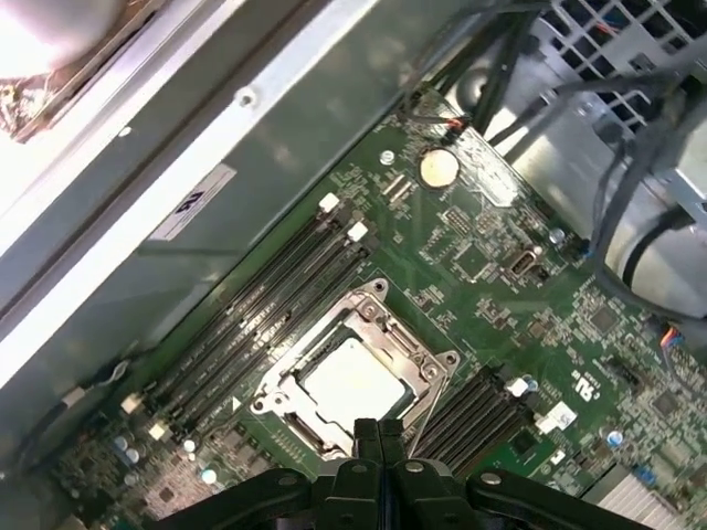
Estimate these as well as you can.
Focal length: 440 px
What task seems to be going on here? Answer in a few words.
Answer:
Working on a computer's insides
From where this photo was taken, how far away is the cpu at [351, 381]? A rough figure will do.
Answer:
About 9 in
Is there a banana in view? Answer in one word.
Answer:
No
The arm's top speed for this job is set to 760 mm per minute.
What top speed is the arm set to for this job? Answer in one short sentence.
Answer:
The arm's top speed is set to 760 mm per minute.
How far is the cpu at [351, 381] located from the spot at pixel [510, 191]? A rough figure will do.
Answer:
About 5 in
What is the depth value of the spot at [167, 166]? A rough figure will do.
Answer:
About 4 in
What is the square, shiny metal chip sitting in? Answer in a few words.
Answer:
A metal-framed socket
